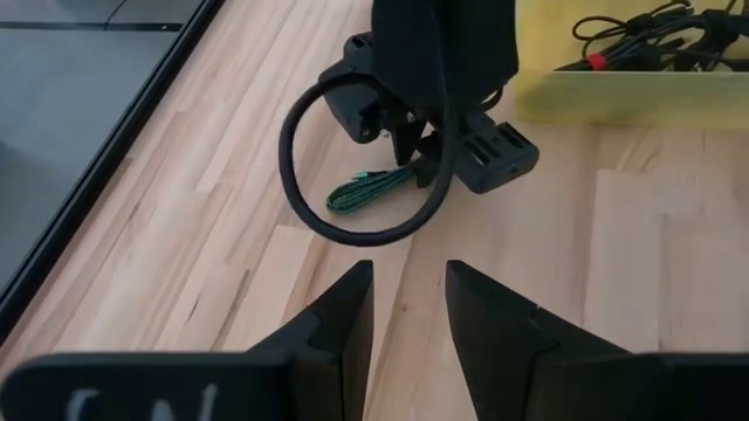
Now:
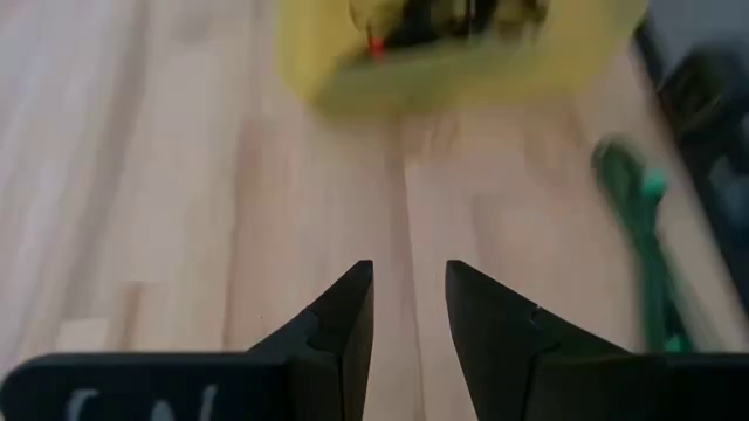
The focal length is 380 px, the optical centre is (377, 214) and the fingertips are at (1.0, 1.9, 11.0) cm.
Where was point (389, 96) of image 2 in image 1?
[592, 106]
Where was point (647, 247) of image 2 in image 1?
out of view
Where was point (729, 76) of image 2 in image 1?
out of view
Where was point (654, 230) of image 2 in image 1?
out of view
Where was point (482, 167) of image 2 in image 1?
[680, 191]
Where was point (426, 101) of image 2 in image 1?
[630, 116]
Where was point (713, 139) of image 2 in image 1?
out of view
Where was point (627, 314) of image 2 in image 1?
out of view
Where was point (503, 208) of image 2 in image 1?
[692, 231]
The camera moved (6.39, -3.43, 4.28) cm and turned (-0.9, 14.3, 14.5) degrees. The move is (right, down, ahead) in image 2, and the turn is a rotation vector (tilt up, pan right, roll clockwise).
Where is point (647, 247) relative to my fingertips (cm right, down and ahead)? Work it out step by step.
Same point in image 1: out of view, so can't triangulate
Estimated depth ~ 24.6 cm
Right of the camera ~ 17.7 cm
Down from the camera ~ 2.2 cm
From the fingertips = (right, down, depth) - fingertips = (17.7, 2.2, 24.6) - (1.0, 1.9, 11.0) = (16.7, 0.3, 13.6) cm
If I closed now, would that point be between the fingertips? no
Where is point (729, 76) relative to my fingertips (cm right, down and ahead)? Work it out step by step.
Same point in image 1: out of view, so can't triangulate
Estimated depth ~ 23.4 cm
Right of the camera ~ 21.9 cm
Down from the camera ~ -8.6 cm
From the fingertips = (right, down, depth) - fingertips = (21.9, -8.6, 23.4) - (1.0, 1.9, 11.0) = (20.9, -10.5, 12.4) cm
If I closed now, would that point be between the fingertips? no
